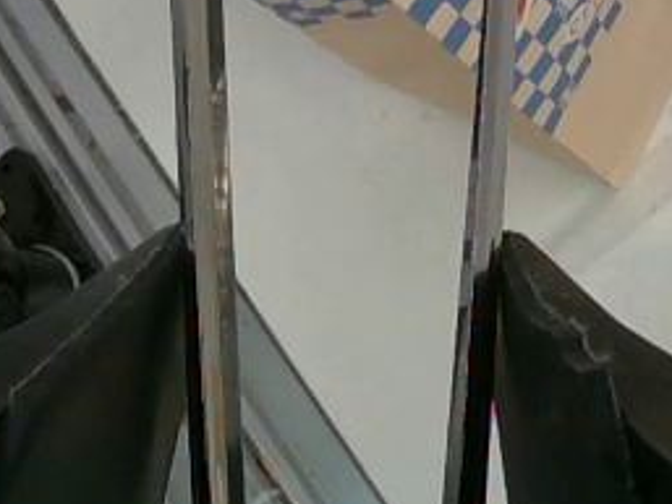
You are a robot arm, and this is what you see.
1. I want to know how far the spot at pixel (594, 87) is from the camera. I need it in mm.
It's roughly 405 mm from the lens.
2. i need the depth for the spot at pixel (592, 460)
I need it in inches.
It's 3.0 in away.
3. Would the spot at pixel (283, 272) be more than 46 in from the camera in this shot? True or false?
false
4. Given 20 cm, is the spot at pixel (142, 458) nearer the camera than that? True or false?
true
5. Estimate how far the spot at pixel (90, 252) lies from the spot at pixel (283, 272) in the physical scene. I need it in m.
I get 0.130 m.
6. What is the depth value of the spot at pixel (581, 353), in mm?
It's 97 mm away.
